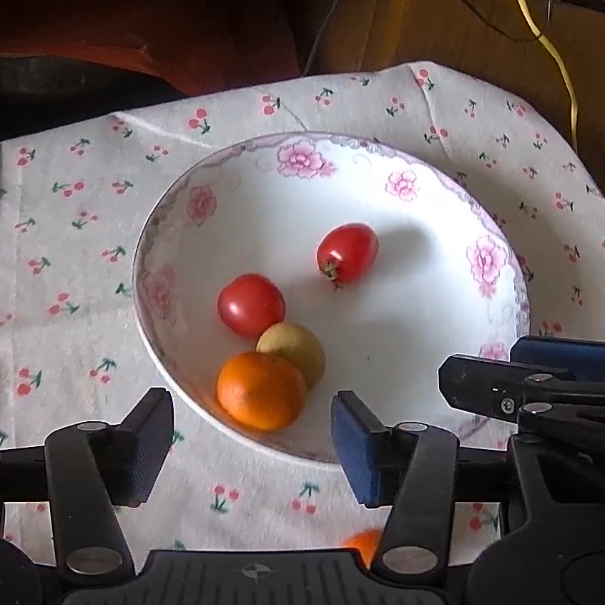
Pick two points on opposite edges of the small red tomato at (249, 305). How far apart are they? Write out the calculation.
Physical size ≈ 2.8 cm
Endpoints: (224, 323), (277, 287)
Apparent size = √((277 - 224)² + (323 - 287)²) = 64 px
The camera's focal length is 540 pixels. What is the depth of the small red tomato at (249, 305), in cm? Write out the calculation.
Depth = focal length · physical size / apparent size = 540 · 2.8 / 64 = 23.6 cm
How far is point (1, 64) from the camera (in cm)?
34.9
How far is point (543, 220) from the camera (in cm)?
31.4
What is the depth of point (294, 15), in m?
0.489
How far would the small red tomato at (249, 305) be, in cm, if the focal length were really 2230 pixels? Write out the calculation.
Depth = focal length · physical size / apparent size = 2230 · 2.8 / 64 = 97.6 cm
